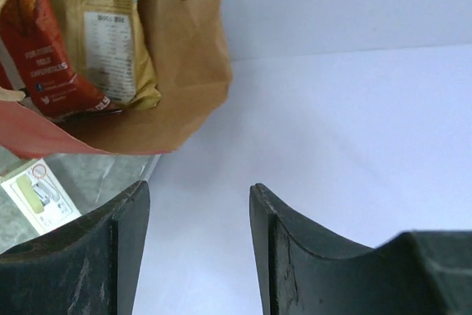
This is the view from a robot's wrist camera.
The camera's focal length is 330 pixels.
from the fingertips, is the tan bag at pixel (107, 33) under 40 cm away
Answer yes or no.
Yes
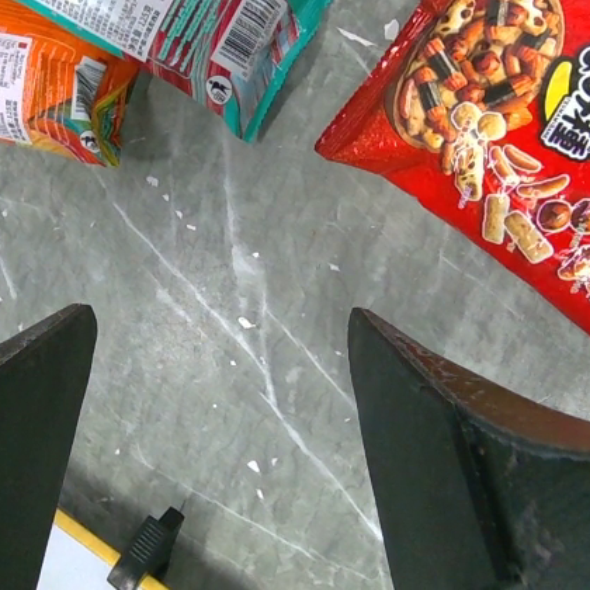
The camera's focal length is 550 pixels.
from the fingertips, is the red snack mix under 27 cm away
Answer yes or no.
Yes
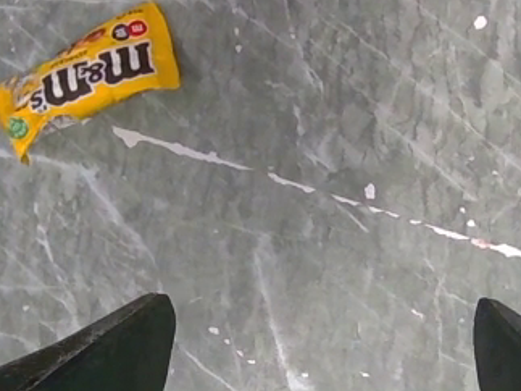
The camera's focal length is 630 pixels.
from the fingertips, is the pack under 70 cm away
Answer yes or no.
Yes
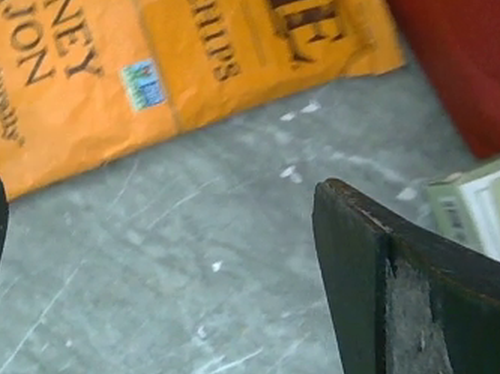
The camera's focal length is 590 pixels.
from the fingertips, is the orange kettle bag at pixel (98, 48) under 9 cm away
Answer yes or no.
No
